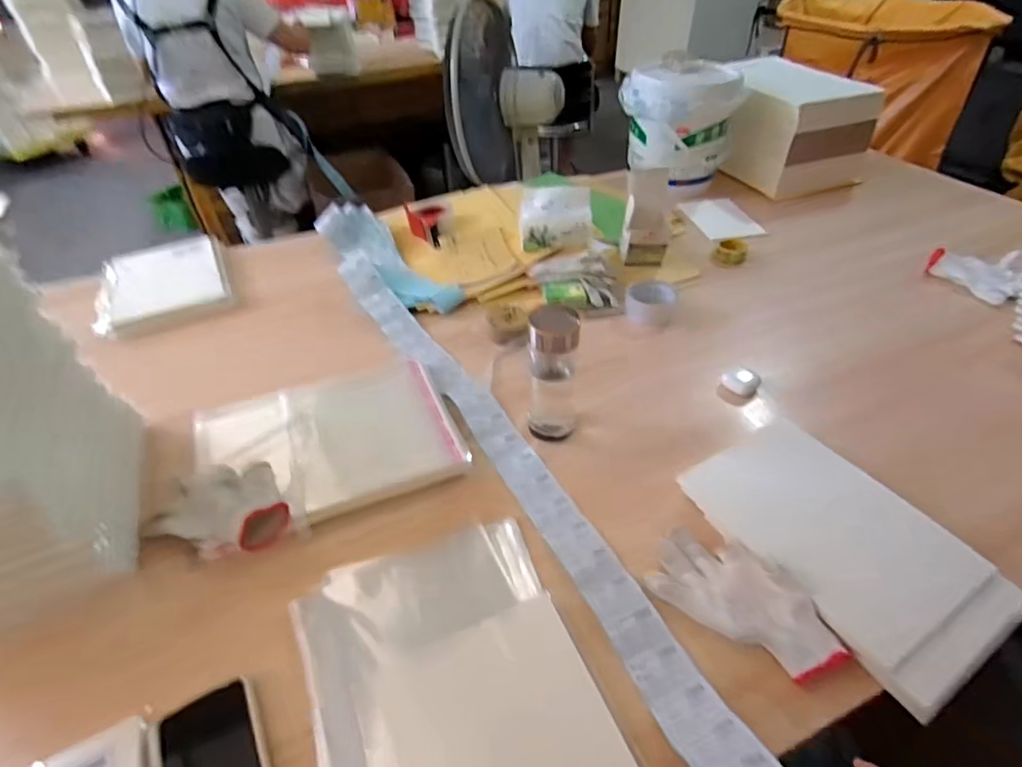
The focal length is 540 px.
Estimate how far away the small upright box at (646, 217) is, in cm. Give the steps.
Opposite edges: (648, 169), (644, 266)
Physical span ≈ 19.1 cm
Span in pixels = √((648 - 644)² + (266 - 169)²) = 97 px
Distance = focal length · physical span / span in pixels = 540 · 19.1 / 97 = 106.3 cm
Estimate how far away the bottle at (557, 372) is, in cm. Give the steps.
Opposite edges: (554, 305), (552, 441)
Physical span ≈ 17.6 cm
Span in pixels = √((554 - 552)² + (441 - 305)²) = 136 px
Distance = focal length · physical span / span in pixels = 540 · 17.6 / 136 = 69.9 cm
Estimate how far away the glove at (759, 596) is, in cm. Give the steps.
Opposite edges: (661, 547), (848, 659)
Physical span ≈ 22.1 cm
Span in pixels = √((848 - 661)² + (659 - 547)²) = 218 px
Distance = focal length · physical span / span in pixels = 540 · 22.1 / 218 = 54.7 cm
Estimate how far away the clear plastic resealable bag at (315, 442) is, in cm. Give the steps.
Opposite edges: (196, 468), (439, 395)
Physical span ≈ 34.1 cm
Span in pixels = √((439 - 196)² + (468 - 395)²) = 254 px
Distance = focal length · physical span / span in pixels = 540 · 34.1 / 254 = 72.5 cm
